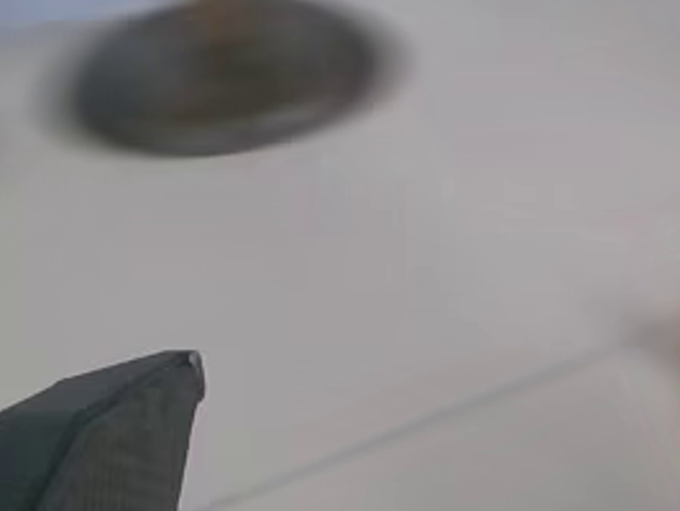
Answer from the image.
Question: When you look at this picture and think about how far things are from the camera, which would you say is nearer, point (x=655, y=433) or point (x=405, y=106)?
Answer: The closer one is point (x=655, y=433).

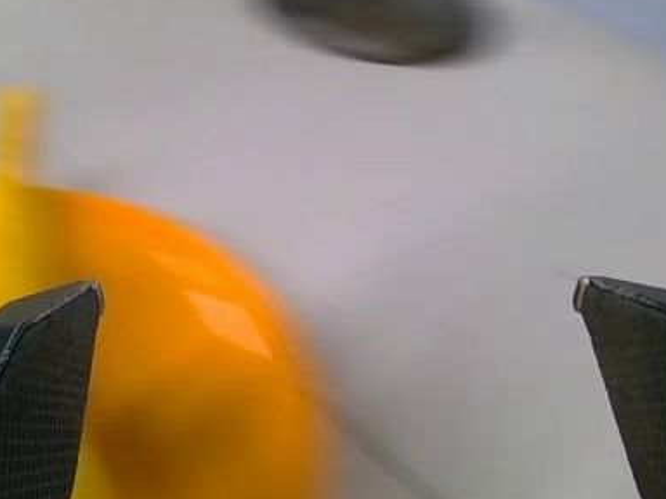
Question: When you look at this picture and think about how far things are from the camera, which would you say is nearer, point (x=37, y=397) or point (x=366, y=446)?
Answer: The closer one is point (x=37, y=397).

